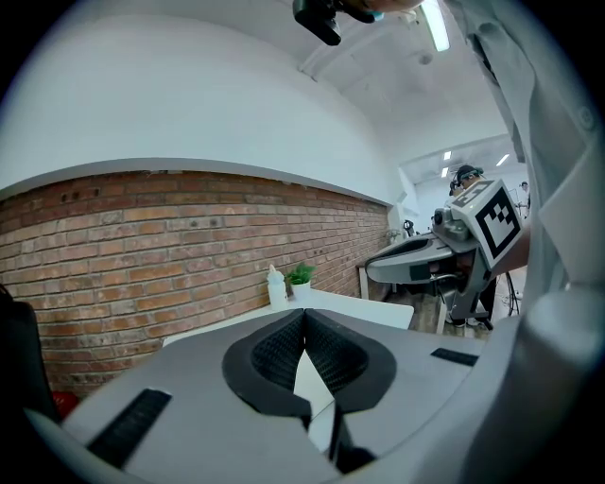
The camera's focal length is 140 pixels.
**Question:** Less than 1100 mm between the lens and pixel <372, 207>?
Options: Yes | No
**Answer:** No

**Question:** Less than 1300 mm between the lens and pixel <423, 152>?
Options: No | Yes
**Answer:** No

**Question:** Less than 1500 mm between the lens and pixel <311, 223>?
Options: No | Yes
**Answer:** Yes

